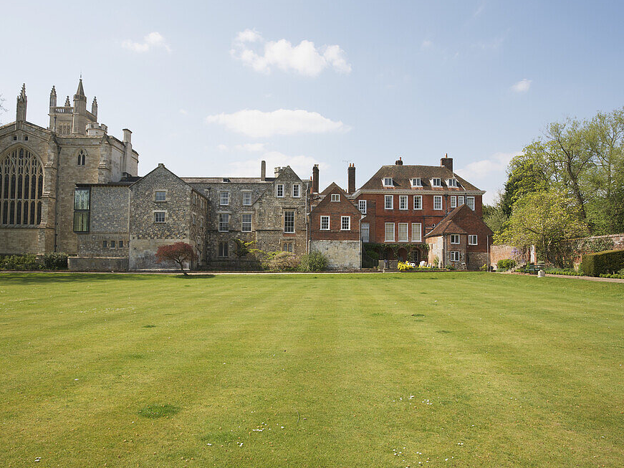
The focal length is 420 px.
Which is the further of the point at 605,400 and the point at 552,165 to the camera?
the point at 552,165

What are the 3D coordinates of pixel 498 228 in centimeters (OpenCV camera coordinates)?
(2732, -81, 6046)

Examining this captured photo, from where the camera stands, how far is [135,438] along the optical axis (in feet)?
14.6

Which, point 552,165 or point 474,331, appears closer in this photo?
point 474,331

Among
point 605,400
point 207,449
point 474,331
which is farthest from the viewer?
point 474,331

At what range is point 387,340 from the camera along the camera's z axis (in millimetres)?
8997

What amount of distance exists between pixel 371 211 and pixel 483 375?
47468 mm

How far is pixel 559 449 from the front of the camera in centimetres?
427

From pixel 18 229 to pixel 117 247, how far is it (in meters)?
12.3

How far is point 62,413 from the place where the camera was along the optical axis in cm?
506

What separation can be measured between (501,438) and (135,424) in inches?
163

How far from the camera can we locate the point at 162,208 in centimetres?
4481

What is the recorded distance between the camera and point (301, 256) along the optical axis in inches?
1791

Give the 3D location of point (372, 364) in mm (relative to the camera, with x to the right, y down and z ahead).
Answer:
(1055, 2287, 7237)

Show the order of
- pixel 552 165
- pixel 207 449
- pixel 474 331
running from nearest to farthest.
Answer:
pixel 207 449
pixel 474 331
pixel 552 165

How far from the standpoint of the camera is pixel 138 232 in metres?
44.8

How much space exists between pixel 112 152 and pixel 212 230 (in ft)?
50.3

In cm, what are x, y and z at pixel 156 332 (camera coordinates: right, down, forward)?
(-364, 231, 979)

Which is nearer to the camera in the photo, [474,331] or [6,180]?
[474,331]

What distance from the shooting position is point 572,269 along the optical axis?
31021 millimetres

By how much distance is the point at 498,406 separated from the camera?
5.37 metres

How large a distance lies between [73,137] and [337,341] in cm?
5244

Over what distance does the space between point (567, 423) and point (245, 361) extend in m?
4.85
